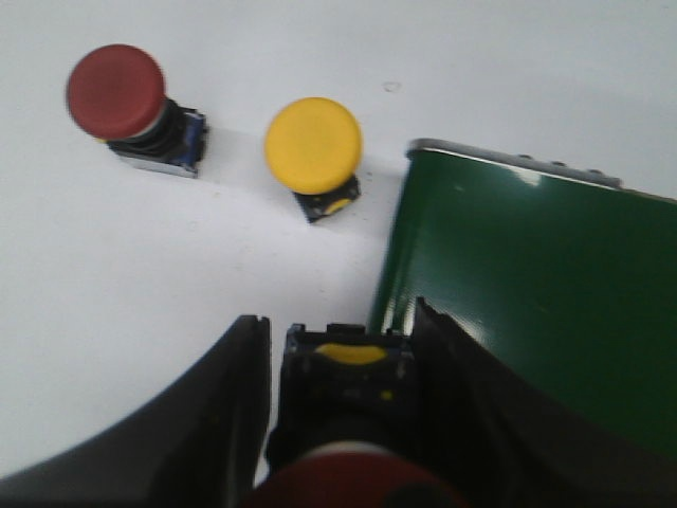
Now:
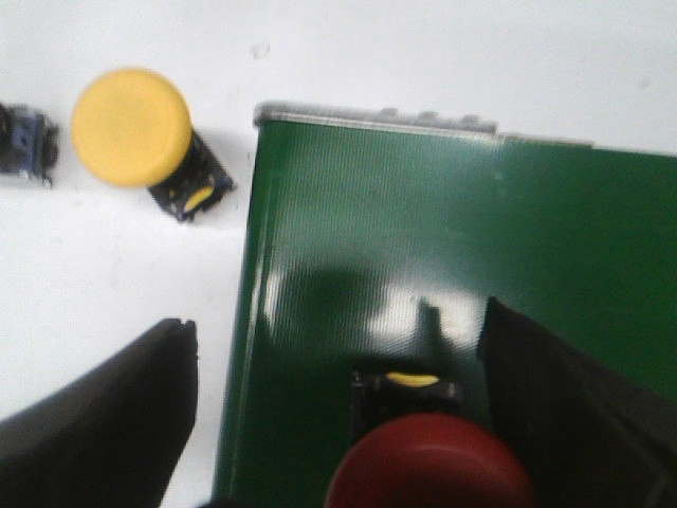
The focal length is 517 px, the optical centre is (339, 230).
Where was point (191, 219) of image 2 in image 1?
[314, 221]
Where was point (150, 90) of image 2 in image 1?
[333, 116]
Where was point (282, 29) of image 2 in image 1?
[411, 65]
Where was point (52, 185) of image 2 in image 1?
[197, 176]
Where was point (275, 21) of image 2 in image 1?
[406, 57]
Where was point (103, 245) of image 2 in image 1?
[234, 233]
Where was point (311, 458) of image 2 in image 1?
hidden
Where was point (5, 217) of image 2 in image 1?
[153, 198]
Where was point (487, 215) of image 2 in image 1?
[600, 257]
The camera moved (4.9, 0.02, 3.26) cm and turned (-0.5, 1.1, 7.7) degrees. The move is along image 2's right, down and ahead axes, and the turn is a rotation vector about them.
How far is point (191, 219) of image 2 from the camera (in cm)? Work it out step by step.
In image 1: (314, 221)
Lens distortion: small
With the camera's turn undone = (314, 221) rotated by (0.5, -1.1, -7.7) degrees = (303, 221)
Disparity in x = 303 - 191 = 112 px
Pixels from centre = 303 - 339 = -36 px
Depth = (focal length · move right - pixels from centre · move ahead) / disparity = (517 · 4.9 - (-36) · 3.26) / 112 = (2533.3 - (-117.36)) / 112 = 2650.66 / 112 = 23.7 cm
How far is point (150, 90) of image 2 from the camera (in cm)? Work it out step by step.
In image 1: (333, 116)
Lens distortion: small
With the camera's turn undone = (333, 116) rotated by (0.5, -1.1, -7.7) degrees = (308, 114)
Disparity in x = 308 - 150 = 158 px
Pixels from centre = 308 - 339 = -31 px
Depth = (focal length · move right - pixels from centre · move ahead) / disparity = (517 · 4.9 - (-31) · 3.26) / 158 = (2533.3 - (-101.06)) / 158 = 2634.36 / 158 = 16.7 cm
